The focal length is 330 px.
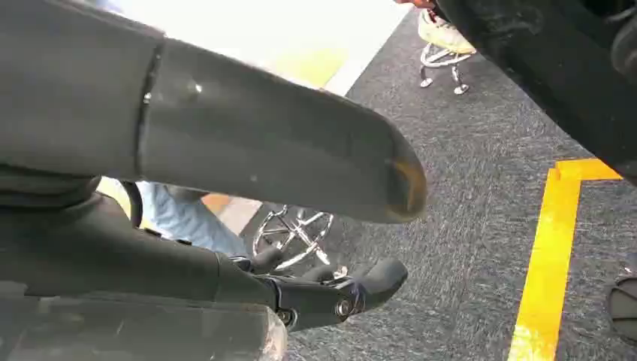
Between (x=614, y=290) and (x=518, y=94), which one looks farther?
(x=518, y=94)

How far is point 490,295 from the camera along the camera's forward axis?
2.078 feet

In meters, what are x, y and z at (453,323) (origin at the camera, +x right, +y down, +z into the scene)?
(0.267, 0.278, 0.640)

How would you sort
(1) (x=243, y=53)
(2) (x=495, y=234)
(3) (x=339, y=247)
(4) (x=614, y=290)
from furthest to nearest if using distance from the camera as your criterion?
(1) (x=243, y=53), (3) (x=339, y=247), (2) (x=495, y=234), (4) (x=614, y=290)

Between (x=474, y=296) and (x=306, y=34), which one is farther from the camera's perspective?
(x=306, y=34)

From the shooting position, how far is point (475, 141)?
0.965 meters

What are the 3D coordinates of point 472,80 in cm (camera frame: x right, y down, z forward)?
(56.7, -38.0, 119.5)

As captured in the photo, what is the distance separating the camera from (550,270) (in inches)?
23.75

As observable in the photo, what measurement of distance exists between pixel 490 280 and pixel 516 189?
0.246 meters

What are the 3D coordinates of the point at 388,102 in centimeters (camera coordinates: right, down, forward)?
(31.0, -35.6, 144.1)

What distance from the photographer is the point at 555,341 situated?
52.7 cm

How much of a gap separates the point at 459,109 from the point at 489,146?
0.822 ft

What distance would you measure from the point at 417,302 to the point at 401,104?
89.1 cm

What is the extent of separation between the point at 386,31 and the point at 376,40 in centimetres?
12.4

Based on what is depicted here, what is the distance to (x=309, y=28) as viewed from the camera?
5.659 feet

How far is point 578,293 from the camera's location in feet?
1.817

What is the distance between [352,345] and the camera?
73.4 centimetres

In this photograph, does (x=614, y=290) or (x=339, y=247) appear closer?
(x=614, y=290)

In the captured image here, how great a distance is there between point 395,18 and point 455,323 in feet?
6.995

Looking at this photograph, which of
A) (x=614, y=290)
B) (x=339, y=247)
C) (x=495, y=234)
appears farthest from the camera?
(x=339, y=247)

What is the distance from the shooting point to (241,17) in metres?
1.457

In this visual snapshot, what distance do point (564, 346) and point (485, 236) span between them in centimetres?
25.6

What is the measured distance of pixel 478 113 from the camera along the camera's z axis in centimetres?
104.4
